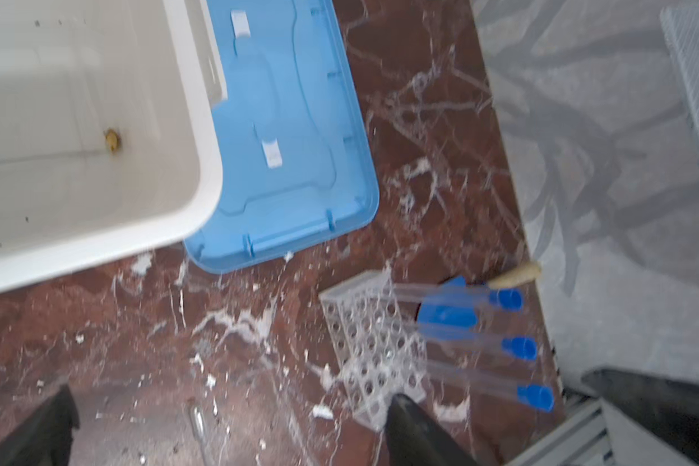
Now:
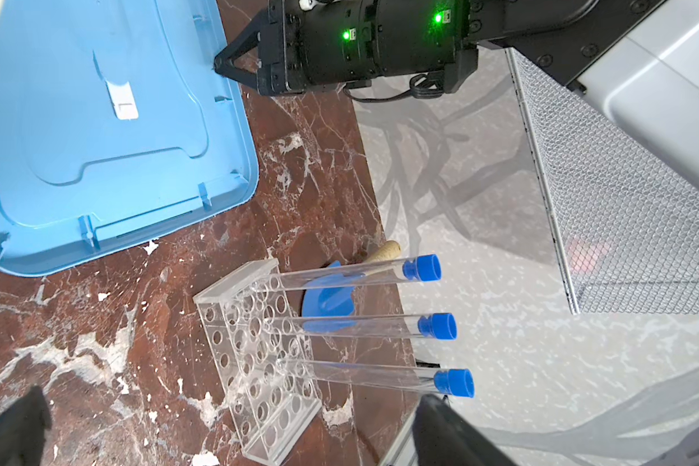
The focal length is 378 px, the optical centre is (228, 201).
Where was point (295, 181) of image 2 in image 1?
[419, 203]
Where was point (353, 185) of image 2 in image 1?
[490, 203]
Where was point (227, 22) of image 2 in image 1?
[356, 70]
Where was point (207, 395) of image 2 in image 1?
[326, 366]
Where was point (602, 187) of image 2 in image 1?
out of view
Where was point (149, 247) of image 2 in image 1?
[287, 257]
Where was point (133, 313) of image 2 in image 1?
[275, 300]
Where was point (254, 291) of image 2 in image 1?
[368, 296]
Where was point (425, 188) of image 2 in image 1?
[588, 206]
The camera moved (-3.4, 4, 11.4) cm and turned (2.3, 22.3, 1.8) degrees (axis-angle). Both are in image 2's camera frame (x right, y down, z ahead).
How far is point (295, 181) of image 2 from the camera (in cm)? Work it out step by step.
In image 1: (419, 203)
Lens distortion: small
Corrected for the turn = (419, 203) rotated by (-2.3, -22.3, -1.8) degrees = (258, 214)
Shift in x = 258 − 295 = -37 px
Pixels from centre = 258 − 228 = 30 px
Depth = (focal length × move right − pixels from centre × move ahead) / shift = (378 × (-3.4) − 30 × 11.4) / (-37) = (-1285.2 − 342) / (-37) = -1627.2 / (-37) = 44.0 cm
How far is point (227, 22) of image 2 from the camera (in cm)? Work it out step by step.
In image 1: (356, 70)
Lens distortion: small, but non-square pixels can throw off triangulation
Depth by eye ≈ 40.0 cm
